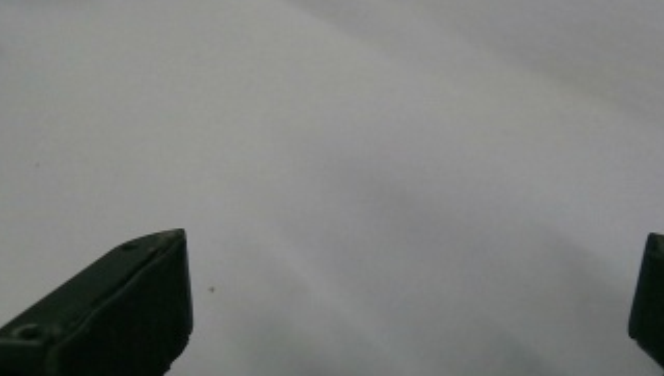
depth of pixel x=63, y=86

The camera is 0.216 meters from pixel x=63, y=86.

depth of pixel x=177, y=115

The camera is 0.191 meters from pixel x=177, y=115.

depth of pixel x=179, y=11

The camera is 0.242 meters from pixel x=179, y=11.

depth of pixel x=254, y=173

The camera is 0.164 meters from pixel x=254, y=173.

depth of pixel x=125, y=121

The camera is 0.193 meters from pixel x=125, y=121.

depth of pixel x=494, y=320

The camera is 0.118 meters from pixel x=494, y=320.

